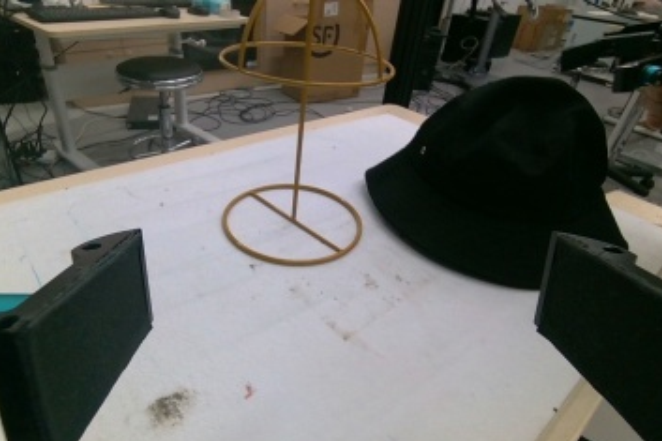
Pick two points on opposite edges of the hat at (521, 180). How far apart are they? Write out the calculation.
Real size ≈ 22.5 cm
Endpoints: (402, 236), (604, 142)
Size in pixels = √((604 - 402)² + (236 - 142)²) = 223 px
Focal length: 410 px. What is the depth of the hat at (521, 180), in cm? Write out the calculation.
Distance from the camera = focal length · real size / size in pixels = 410 · 22.5 / 223 = 41.4 cm
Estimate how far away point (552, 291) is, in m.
0.089
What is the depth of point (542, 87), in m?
0.412
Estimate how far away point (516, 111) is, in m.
0.416
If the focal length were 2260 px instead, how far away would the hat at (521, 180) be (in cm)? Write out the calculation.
Distance from the camera = focal length · real size / size in pixels = 2260 · 22.5 / 223 = 228.0 cm
